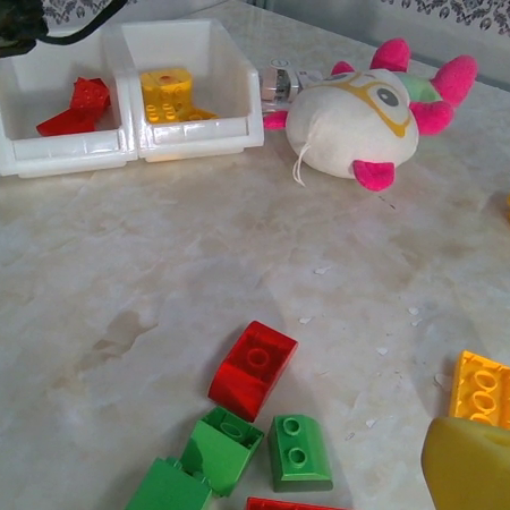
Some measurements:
**If the frame stays fixed, which way must the picture move to put the small orange plastic brick at pixel x=483, y=390 in the centre, left or right?
Options: right | left**
left

**Would the small orange plastic brick at pixel x=483, y=390 be on the right or left hand side of a person looking over the camera's shoulder?
Options: left | right**
right

**Trimming the picture strip by strip from its bottom, does the red lego at pixel x=254, y=365 survive longer than the green brick at pixel x=223, y=442?
Options: no | yes**
yes

**If you swept your eyes up from the bottom edge of the picture, which of the green brick at pixel x=223, y=442 or the red lego at pixel x=254, y=365 would you come to first?
Options: the red lego | the green brick**
the green brick

